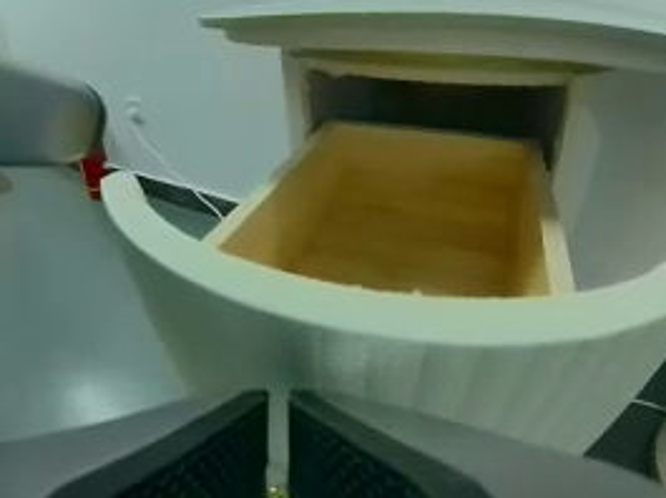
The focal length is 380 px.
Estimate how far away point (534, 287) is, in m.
0.219
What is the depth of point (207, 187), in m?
1.434
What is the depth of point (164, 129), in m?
1.429
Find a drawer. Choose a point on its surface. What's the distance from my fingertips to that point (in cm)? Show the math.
Where the fingertips would meet: pixel (256, 393), depth ~ 10.7 cm
Drawer: pixel (390, 210), depth ~ 43.1 cm
Ahead = object depth - fingertip depth = 43.1 - 10.7 = 32.4 cm
Right of the fingertips ~ 13.5 cm
Down from the fingertips ~ -5.9 cm
Straight-line distance = sqrt(ahead**2 + right**2 + down**2) = sqrt(32.4**2 + 13.5**2 + (-5.9)**2) = 35.6 cm
